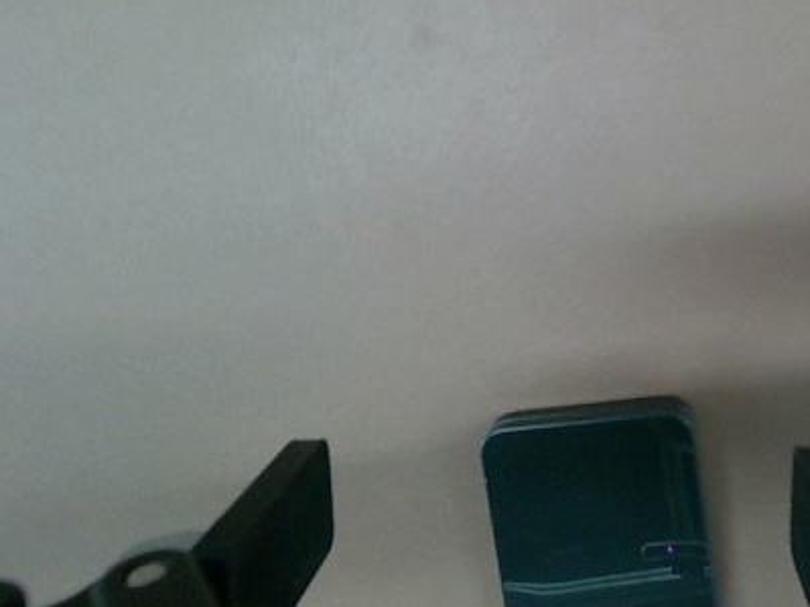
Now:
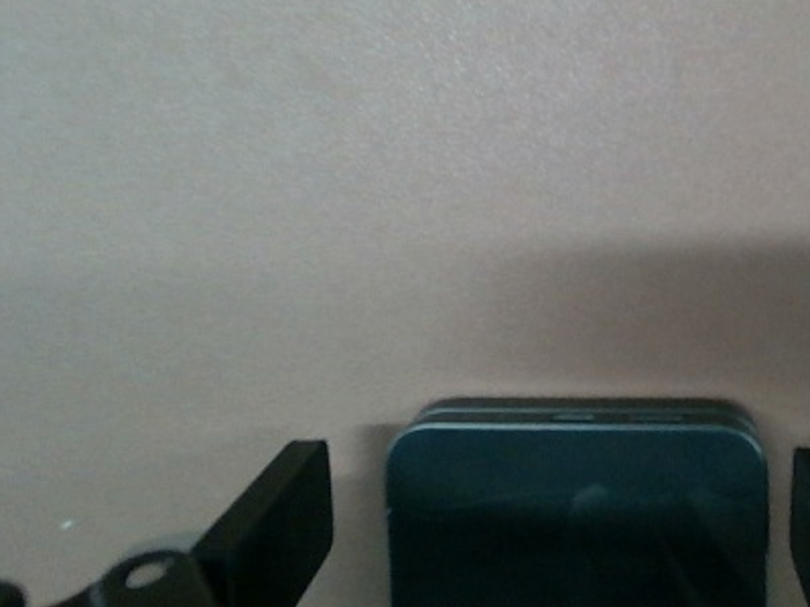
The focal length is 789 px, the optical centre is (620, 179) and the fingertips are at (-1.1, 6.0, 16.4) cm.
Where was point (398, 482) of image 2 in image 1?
[493, 476]
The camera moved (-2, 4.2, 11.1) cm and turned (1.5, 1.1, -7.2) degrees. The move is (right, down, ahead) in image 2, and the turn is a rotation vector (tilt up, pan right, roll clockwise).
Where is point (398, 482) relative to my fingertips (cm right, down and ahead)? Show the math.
Match in image 1: (493, 476)
Lens distortion: too large to triangulate
Depth by eye ~ 14.6 cm
Right of the camera = (x - centre x) * depth / focal length = (398 - 620) * 14.6 / 789 = -4.1 cm
Down from the camera = (y - centre y) * depth / focal length = (482 - 179) * 14.6 / 789 = 5.6 cm
Offset = (right, down, depth) - fingertips = (-4.1, 5.6, 14.6) - (-1.1, 6.0, 16.4) = (-3.0, -0.4, -1.8) cm
Between the fingers? maybe
